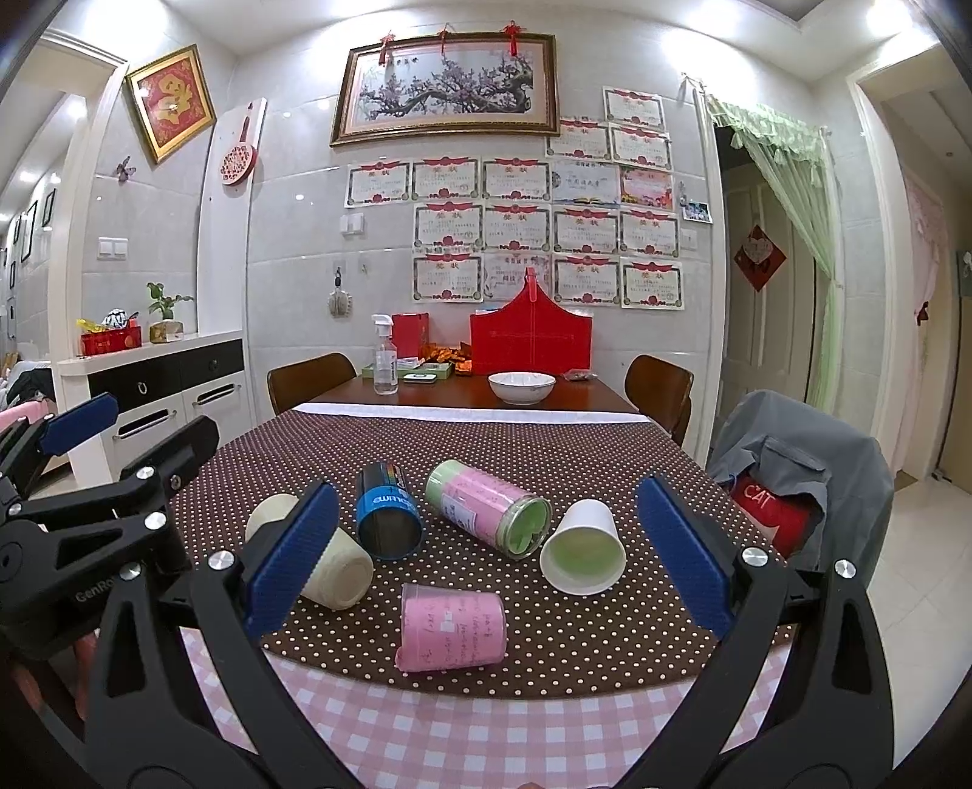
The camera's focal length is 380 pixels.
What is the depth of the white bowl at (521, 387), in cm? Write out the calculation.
Actual size ~ 15.0 cm
Opposite edges: (491, 389), (553, 389)
Size in the image = 553 - 491 = 62 px
Distance = focal length * actual size / size in the image = 380 * 15.0 / 62 = 91.9 cm
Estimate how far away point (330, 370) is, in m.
1.147
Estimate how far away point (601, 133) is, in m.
1.269
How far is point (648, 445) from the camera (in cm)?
62.6
